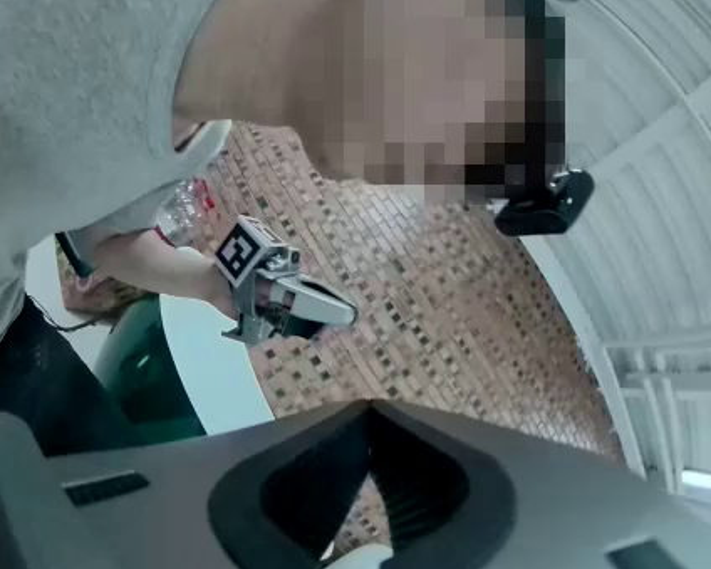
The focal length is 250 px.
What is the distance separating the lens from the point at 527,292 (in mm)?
1440

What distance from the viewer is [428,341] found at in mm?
1320

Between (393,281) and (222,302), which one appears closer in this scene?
(222,302)

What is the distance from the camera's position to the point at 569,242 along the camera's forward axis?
160.6cm

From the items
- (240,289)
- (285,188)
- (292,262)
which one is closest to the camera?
(240,289)

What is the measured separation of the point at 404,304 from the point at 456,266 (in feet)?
1.359

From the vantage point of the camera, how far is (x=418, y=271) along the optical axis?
142.9 centimetres

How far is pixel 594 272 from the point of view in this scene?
5.018ft

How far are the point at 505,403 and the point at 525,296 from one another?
0.677 meters

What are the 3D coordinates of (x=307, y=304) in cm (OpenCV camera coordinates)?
(-5.5, 2.3, 29.1)

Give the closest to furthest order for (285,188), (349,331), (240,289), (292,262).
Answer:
1. (240,289)
2. (292,262)
3. (349,331)
4. (285,188)

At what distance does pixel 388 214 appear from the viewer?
152.2 cm

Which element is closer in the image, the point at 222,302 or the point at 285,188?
the point at 222,302

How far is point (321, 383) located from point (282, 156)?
1467 mm

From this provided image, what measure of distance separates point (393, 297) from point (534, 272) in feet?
3.309

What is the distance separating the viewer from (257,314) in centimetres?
30.3

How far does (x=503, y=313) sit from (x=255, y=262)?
1.517m

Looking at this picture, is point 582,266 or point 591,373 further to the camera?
point 582,266

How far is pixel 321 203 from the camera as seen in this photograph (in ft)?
4.964

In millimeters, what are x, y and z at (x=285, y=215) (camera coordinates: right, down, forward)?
(-423, -415, 1478)

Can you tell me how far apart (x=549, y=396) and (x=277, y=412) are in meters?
1.587

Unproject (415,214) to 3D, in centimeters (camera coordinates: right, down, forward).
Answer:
(37.4, -44.4, 153.4)

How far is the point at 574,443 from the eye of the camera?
1.181 metres
